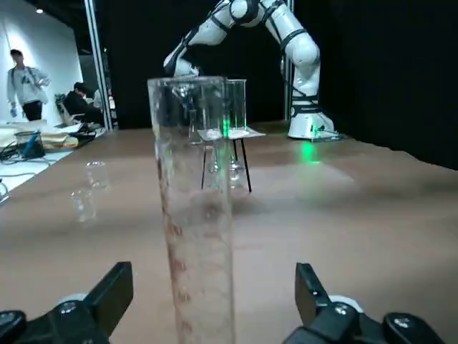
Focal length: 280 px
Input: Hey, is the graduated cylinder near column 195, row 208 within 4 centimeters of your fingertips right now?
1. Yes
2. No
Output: 2.
